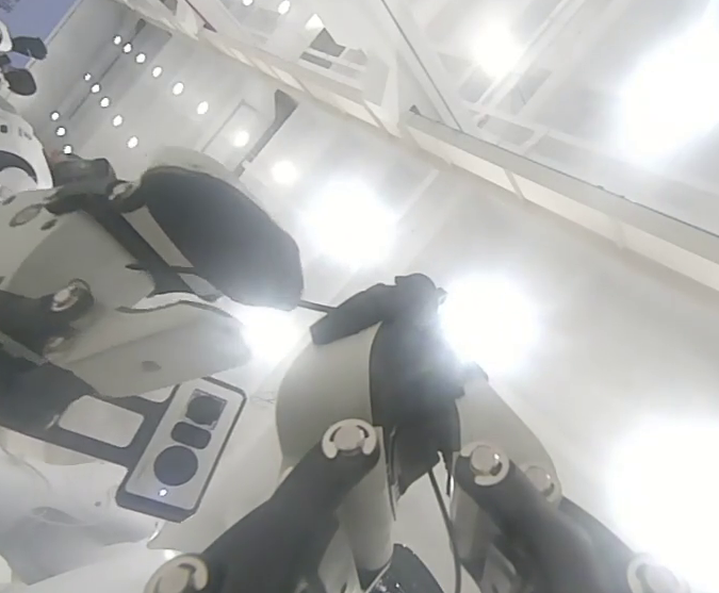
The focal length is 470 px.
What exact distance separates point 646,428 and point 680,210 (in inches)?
65.93

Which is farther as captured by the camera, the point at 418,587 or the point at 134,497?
the point at 418,587

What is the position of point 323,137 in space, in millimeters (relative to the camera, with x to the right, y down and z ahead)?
(-390, -2061, 6729)

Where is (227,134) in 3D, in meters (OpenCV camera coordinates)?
(-1.631, -2.061, 6.829)

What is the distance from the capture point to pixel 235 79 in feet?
22.76

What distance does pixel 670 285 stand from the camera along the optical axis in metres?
3.48

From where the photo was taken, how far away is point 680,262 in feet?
11.01

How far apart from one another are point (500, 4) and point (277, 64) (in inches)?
114.14

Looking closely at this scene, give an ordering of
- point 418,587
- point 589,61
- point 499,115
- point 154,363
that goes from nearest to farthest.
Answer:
point 154,363
point 418,587
point 589,61
point 499,115

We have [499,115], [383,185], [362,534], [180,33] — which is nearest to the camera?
[362,534]

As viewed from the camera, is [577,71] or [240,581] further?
[577,71]

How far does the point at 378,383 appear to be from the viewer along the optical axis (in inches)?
4.43

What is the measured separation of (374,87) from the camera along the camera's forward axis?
5960 millimetres

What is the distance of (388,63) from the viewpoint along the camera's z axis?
5.89 meters

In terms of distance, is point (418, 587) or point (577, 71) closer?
point (418, 587)

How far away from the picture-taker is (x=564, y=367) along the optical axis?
3894mm

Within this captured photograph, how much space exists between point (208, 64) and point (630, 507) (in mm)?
7081

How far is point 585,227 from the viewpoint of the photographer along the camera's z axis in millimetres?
4190

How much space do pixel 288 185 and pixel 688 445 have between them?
5.46 meters

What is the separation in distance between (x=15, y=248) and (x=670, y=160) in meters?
4.30

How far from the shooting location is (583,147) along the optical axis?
4.12 metres

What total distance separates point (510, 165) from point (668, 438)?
2.93 meters

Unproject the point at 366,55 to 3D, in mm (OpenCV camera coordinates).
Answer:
(173, -2782, 5953)
